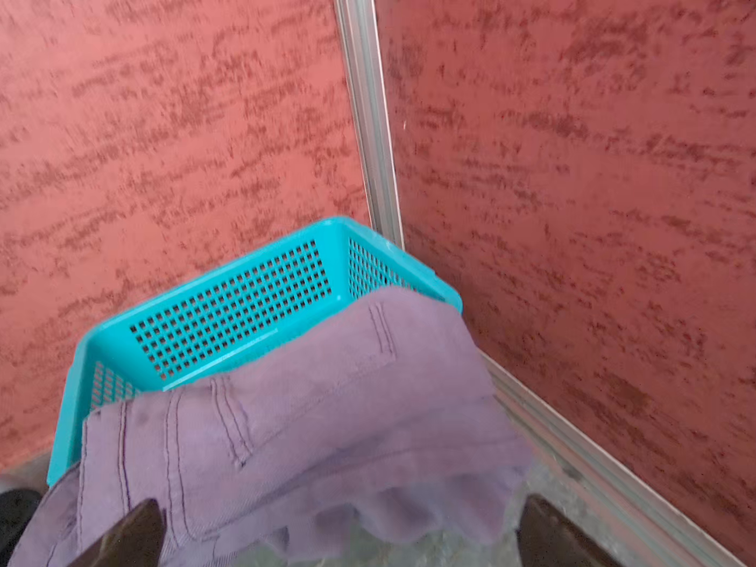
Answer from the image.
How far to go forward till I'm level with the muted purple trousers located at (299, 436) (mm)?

85

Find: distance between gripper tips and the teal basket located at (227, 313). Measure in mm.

409

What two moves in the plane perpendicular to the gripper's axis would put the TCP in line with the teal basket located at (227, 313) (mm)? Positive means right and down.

(-144, 121)

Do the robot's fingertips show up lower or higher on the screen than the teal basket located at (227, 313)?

lower

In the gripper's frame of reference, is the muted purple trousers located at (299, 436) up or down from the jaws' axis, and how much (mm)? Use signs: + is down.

53

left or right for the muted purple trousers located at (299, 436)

left

